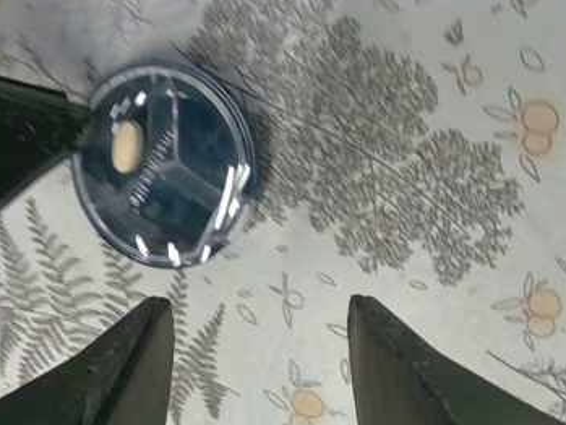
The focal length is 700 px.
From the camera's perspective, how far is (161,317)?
133mm

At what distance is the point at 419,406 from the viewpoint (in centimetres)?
8.8

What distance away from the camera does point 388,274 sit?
0.806 ft

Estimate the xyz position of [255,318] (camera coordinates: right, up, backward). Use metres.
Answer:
(-0.011, -0.041, -0.267)

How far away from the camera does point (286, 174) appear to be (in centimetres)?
25.2

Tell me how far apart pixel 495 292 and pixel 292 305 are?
0.072m

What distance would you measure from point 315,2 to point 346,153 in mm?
52

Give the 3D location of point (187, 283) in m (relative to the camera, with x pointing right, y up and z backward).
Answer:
(-0.038, -0.028, -0.275)

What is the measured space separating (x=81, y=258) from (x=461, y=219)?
0.507 ft

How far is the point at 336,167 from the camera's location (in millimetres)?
245

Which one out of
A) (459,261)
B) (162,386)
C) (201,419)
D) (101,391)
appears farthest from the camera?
(201,419)

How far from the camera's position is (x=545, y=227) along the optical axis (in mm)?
225

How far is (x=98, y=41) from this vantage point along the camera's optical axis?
26.8 centimetres

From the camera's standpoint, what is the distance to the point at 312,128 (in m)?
0.245

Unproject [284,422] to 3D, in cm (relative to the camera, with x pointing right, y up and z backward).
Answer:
(0.0, -8.2, -27.2)

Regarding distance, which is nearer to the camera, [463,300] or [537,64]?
[537,64]

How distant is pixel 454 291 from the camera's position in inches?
9.40

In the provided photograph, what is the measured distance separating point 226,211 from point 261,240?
0.018 metres

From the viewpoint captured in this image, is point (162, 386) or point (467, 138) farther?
point (467, 138)

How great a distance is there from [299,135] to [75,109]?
0.256 ft

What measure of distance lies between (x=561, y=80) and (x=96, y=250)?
0.608ft

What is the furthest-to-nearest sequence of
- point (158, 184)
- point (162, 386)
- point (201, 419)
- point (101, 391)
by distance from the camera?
point (201, 419) → point (158, 184) → point (162, 386) → point (101, 391)

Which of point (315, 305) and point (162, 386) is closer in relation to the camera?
point (162, 386)
